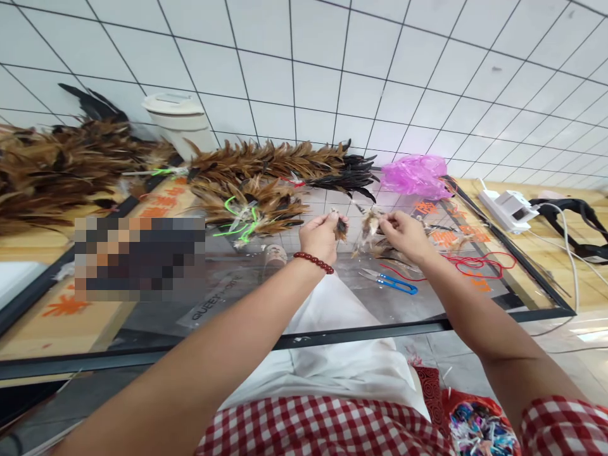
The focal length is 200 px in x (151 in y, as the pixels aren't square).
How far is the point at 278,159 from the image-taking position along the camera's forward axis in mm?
502

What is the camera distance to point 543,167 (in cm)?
53.8

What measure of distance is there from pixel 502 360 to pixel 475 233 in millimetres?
351

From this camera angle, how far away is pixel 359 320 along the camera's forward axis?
397mm

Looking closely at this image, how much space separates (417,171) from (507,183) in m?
0.560

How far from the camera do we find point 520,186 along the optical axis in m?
0.628

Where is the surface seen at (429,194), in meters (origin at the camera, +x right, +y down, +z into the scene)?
(0.349, -0.129, 0.498)

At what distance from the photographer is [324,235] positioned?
303 mm

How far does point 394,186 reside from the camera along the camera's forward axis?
0.513m

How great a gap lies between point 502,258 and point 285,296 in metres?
0.462

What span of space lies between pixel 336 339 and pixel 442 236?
0.343 meters

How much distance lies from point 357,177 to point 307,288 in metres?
0.362

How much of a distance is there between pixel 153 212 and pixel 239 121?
1.177 ft

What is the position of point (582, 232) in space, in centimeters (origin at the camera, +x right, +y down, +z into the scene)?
(84.5, 1.7, 41.1)

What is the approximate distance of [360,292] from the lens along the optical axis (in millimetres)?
1085

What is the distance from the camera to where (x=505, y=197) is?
436 millimetres

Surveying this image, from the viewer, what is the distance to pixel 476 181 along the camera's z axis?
2.040 ft

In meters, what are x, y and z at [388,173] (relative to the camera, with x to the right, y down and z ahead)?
(0.226, -0.196, 0.502)

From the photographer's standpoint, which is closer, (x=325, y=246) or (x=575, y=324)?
(x=325, y=246)
